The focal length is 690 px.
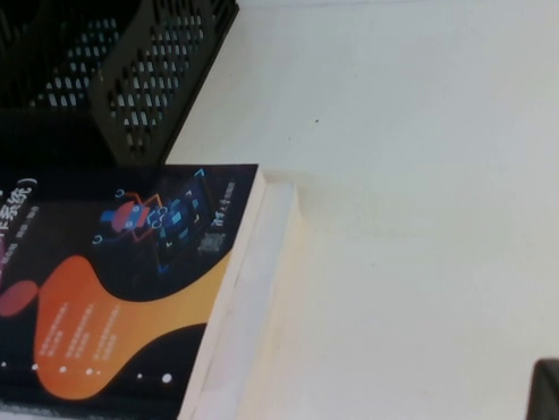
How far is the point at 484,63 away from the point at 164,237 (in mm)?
286

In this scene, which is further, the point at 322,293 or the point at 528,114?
the point at 528,114

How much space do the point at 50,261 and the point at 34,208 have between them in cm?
5.1

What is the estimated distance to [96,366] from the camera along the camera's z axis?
0.357m

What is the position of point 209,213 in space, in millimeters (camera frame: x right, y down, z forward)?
(-42, 2, 416)

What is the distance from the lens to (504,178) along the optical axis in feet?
1.460

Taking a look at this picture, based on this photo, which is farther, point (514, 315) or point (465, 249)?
point (465, 249)

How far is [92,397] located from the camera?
347mm

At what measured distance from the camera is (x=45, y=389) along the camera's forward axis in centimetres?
35.5

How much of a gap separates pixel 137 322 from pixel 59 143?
0.506ft

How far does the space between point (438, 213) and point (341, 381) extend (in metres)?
0.131

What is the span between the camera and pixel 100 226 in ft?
1.385

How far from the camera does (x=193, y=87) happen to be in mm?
568

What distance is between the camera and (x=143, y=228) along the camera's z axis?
41.5 cm

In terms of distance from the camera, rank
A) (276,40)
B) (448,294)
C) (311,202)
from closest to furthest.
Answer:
(448,294) < (311,202) < (276,40)

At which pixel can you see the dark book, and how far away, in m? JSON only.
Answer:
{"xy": [94, 288], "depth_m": 0.390}

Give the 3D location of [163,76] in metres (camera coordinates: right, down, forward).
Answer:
(-0.086, -0.100, 0.523)

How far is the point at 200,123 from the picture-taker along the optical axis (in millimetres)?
550
